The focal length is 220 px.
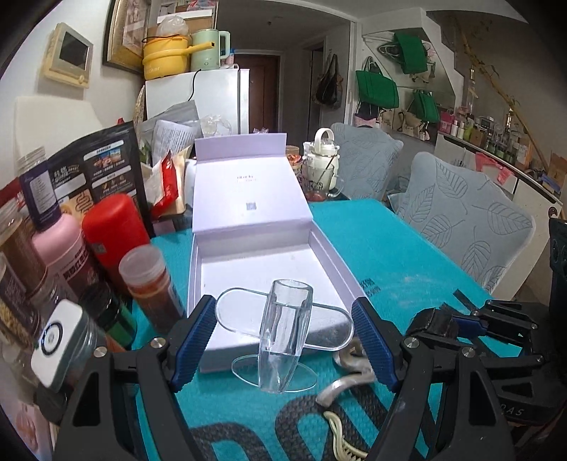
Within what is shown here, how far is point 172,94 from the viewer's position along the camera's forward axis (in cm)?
74.2

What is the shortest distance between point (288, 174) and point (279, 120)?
367.9cm

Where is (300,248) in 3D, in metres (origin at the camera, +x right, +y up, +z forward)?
(0.036, -0.016, 0.422)

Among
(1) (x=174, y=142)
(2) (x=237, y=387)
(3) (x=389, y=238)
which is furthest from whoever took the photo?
(1) (x=174, y=142)

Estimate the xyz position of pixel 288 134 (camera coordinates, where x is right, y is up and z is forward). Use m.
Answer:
(0.108, 1.815, 3.446)

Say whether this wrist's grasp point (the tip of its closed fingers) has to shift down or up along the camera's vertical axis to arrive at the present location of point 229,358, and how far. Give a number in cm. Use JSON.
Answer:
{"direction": "down", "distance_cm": 9.6}

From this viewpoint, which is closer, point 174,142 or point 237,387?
point 237,387

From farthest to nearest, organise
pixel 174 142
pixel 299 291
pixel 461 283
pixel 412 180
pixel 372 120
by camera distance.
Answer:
pixel 372 120
pixel 412 180
pixel 174 142
pixel 461 283
pixel 299 291

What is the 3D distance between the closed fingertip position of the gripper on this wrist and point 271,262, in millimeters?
257

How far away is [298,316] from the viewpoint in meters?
0.094

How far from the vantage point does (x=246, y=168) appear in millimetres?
470

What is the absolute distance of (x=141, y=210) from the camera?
0.371 meters

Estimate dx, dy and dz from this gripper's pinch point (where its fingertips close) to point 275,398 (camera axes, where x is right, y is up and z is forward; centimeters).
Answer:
(-0.7, -14.5, 7.0)

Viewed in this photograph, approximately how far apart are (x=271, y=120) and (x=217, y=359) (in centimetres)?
410.0

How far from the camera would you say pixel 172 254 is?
38.5cm

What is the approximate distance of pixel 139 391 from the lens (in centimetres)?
18.0

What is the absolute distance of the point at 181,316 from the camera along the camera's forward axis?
10.29 inches

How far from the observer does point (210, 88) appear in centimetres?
79.7

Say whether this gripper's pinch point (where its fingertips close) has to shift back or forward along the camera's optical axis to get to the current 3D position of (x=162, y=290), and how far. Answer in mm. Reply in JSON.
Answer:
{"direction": "forward", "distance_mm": 88}

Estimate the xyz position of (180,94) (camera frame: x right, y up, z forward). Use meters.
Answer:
(-0.464, 0.669, 0.755)

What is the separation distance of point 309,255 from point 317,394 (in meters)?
0.253

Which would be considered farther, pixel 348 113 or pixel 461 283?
pixel 348 113

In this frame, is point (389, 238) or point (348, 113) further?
point (348, 113)

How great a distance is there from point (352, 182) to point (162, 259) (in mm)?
839

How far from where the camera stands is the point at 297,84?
2.788 metres

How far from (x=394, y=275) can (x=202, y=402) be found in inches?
14.60

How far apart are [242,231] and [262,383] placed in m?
0.309
